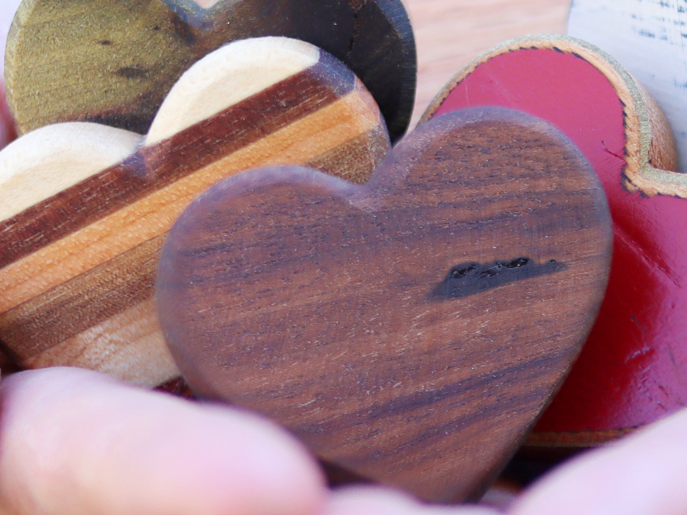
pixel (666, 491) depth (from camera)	24.5 centimetres
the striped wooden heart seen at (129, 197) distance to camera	30.0 centimetres
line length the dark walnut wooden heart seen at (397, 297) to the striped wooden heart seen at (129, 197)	4.2 centimetres
